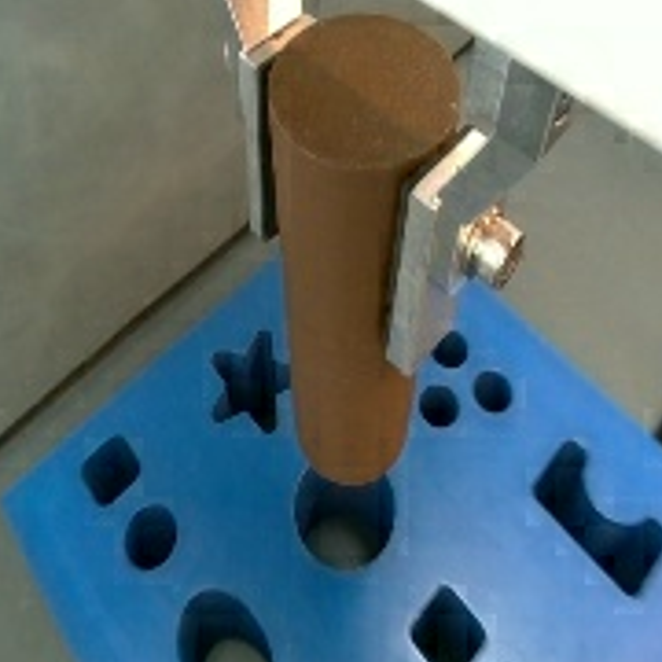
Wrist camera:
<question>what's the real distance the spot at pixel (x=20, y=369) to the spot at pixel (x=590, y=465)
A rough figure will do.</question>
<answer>Estimated: 294 mm.</answer>
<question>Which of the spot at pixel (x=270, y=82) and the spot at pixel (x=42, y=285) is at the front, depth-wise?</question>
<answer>The closer one is the spot at pixel (x=270, y=82).</answer>
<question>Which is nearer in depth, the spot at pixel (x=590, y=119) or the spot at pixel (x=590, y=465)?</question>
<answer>the spot at pixel (x=590, y=465)</answer>
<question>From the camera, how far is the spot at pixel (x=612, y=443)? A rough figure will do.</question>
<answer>Close to 257 mm.</answer>
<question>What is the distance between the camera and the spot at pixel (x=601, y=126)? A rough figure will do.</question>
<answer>The depth is 461 mm.</answer>
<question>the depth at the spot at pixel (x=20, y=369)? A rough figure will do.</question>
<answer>Roughly 312 mm.</answer>
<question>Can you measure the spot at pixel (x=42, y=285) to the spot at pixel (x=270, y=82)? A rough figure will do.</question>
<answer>They're about 244 mm apart.</answer>
